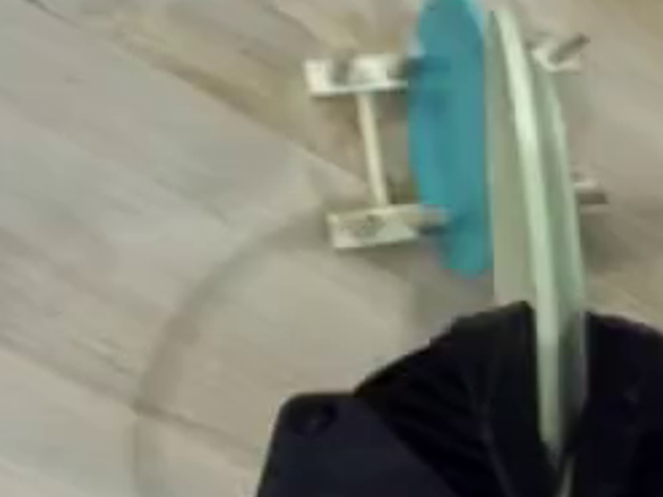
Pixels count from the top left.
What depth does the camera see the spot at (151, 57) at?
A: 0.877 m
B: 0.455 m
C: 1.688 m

B: 0.455 m

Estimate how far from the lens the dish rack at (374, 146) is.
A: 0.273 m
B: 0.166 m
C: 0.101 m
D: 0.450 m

D: 0.450 m

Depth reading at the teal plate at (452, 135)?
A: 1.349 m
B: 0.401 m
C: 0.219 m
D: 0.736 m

B: 0.401 m

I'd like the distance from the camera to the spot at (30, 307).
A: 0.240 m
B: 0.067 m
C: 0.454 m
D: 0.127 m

C: 0.454 m

